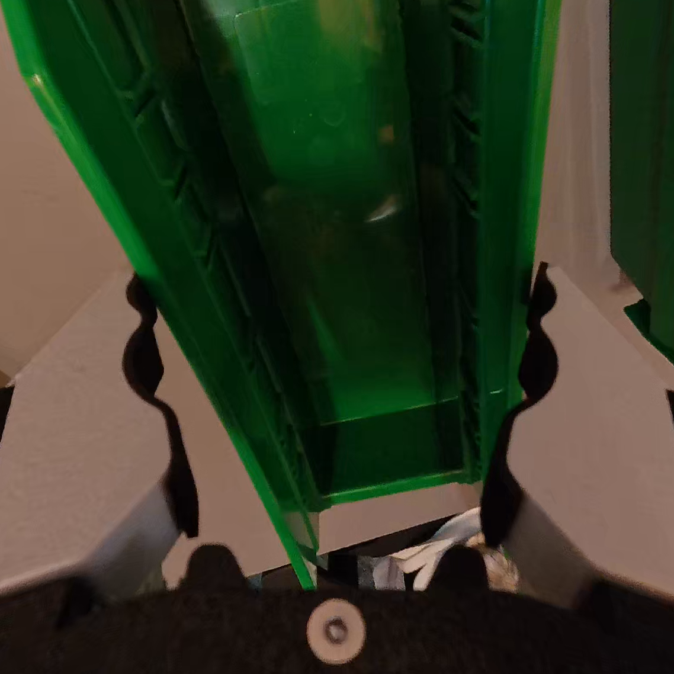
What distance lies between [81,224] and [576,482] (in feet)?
0.829

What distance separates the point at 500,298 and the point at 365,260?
0.084m

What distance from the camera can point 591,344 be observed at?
0.318 ft

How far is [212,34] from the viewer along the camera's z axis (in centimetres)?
15.3

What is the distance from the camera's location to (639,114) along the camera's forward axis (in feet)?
0.649

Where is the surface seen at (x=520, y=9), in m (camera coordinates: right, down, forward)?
(0.038, -0.067, 0.093)

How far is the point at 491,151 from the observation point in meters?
0.120

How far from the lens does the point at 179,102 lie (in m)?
0.139

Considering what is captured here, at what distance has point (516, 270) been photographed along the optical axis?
0.127 m

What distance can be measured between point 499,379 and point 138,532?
0.420ft

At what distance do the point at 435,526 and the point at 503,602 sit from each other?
58.7cm

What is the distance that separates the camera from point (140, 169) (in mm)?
114

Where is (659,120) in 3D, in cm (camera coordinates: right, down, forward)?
(12.9, -8.7, 18.3)

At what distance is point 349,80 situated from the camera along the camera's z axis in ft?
0.540

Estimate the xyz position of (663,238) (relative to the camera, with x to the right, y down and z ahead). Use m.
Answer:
(0.146, -0.045, 0.210)

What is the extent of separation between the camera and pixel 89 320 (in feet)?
0.336
